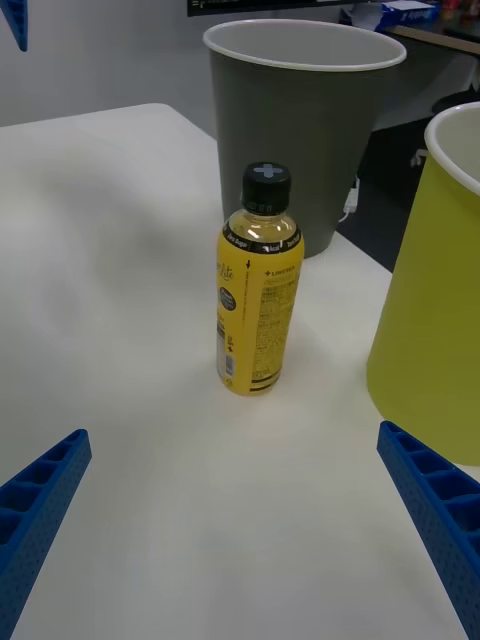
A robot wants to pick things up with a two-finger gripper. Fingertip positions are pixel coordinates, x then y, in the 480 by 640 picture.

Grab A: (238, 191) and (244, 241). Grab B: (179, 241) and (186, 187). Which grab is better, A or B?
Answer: A

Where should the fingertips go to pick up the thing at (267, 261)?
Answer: [[207, 223], [321, 219]]

